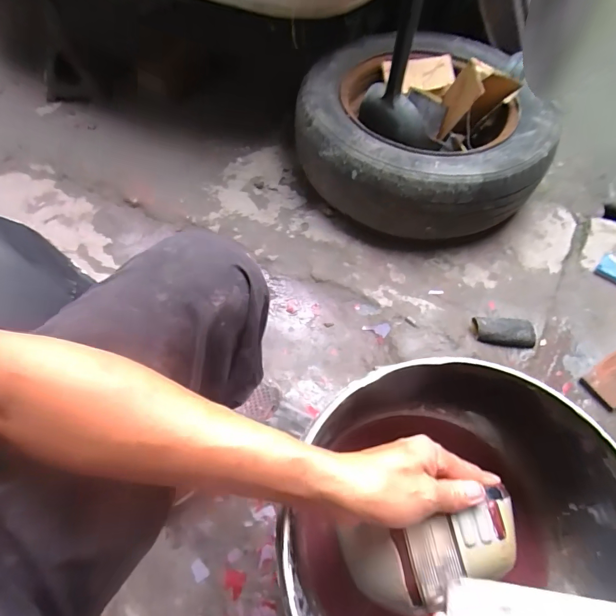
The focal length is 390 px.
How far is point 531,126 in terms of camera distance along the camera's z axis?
0.822m

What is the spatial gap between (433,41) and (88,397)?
1146 mm

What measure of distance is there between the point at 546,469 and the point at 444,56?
0.987 metres

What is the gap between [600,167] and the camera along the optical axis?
3.535ft

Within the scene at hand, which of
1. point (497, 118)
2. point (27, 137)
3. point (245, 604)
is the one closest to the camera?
point (245, 604)

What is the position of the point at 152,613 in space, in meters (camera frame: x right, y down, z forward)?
(-0.230, 0.451, 0.581)

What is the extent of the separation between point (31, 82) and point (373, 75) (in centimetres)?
105.3

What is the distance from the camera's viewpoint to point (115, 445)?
269mm

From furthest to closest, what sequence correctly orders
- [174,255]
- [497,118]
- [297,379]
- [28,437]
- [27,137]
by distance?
1. [27,137]
2. [497,118]
3. [297,379]
4. [174,255]
5. [28,437]

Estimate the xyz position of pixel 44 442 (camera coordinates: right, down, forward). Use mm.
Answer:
(-177, 90, 263)

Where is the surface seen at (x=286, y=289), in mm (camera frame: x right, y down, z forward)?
(-48, -41, 856)

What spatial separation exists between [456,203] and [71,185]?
0.915 metres

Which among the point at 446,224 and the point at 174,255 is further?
the point at 446,224

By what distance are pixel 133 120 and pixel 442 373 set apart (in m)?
1.262

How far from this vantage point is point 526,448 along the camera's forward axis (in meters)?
0.461

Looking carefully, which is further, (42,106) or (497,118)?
(42,106)

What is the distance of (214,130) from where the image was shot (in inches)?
51.68

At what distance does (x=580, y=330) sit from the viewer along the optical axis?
2.606 feet

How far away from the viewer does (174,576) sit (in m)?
0.603

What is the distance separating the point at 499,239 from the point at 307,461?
32.31 inches

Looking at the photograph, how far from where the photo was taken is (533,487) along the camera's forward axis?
0.451 m

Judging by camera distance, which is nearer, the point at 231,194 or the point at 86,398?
the point at 86,398

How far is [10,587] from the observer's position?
31.1 centimetres
